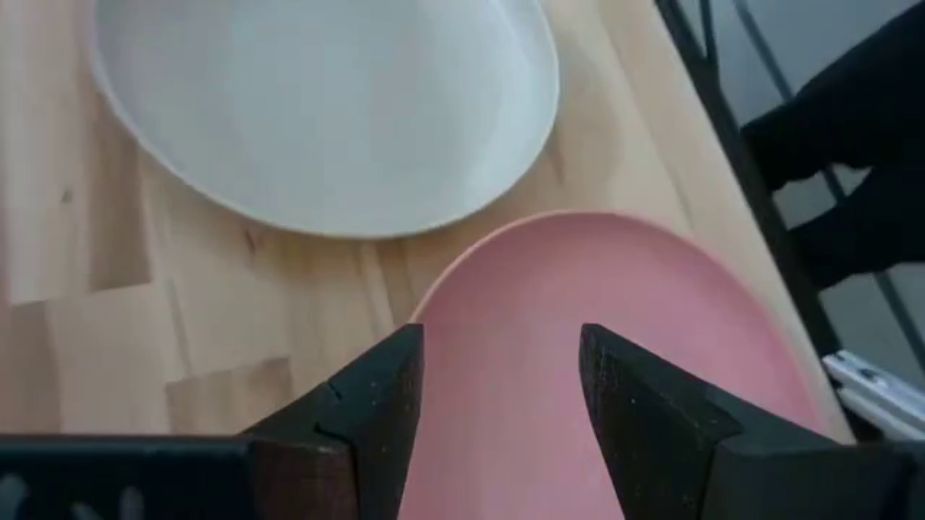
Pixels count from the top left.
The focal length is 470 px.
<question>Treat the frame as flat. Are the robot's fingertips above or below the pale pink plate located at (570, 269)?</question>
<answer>below</answer>
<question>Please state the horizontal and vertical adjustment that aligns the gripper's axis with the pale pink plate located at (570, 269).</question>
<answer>41 mm right, 26 mm down</answer>
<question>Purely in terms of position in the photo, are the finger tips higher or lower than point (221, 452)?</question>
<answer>higher</answer>
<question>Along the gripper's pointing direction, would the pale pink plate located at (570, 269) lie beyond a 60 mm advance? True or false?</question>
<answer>true</answer>
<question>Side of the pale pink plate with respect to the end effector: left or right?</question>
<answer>right</answer>
